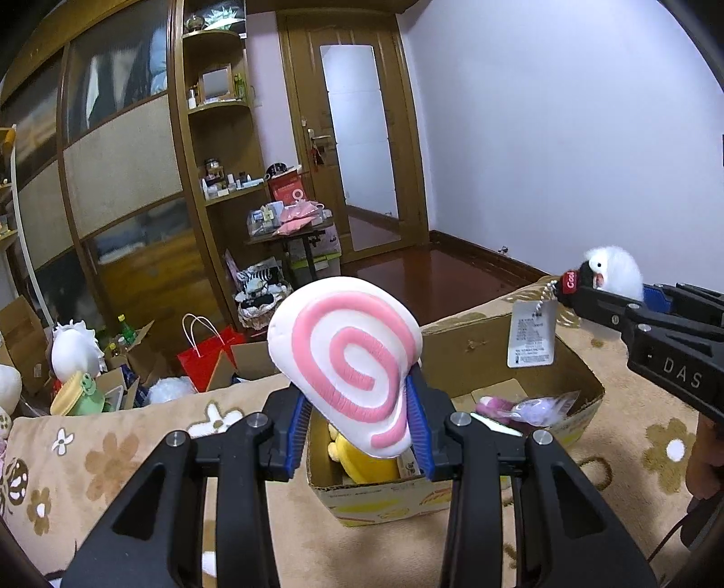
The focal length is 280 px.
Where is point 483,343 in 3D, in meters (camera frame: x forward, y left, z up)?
(0.284, -0.138, -0.052)

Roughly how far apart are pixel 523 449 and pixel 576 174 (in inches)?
54.67

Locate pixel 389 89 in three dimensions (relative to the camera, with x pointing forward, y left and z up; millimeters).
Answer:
(1619, -225, 1503)

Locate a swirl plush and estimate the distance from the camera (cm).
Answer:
(346,362), 9.7 cm

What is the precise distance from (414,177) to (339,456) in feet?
6.815

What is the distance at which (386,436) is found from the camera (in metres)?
0.092

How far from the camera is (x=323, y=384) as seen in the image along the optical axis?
9.4 cm

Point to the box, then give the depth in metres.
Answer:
(584, 385), 0.180 metres

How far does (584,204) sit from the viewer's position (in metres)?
0.907

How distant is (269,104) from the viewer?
1408 mm

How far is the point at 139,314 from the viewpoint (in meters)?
1.120

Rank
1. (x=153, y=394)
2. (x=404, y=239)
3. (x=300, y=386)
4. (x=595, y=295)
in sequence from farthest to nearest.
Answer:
(x=404, y=239), (x=153, y=394), (x=595, y=295), (x=300, y=386)

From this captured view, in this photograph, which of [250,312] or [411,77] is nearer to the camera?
[250,312]

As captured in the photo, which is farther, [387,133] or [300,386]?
[387,133]

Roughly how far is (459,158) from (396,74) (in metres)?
0.830

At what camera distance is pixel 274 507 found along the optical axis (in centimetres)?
22.2

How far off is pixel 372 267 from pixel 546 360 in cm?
179.2

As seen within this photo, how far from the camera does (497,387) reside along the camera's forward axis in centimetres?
31.4

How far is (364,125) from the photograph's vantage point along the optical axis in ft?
5.662
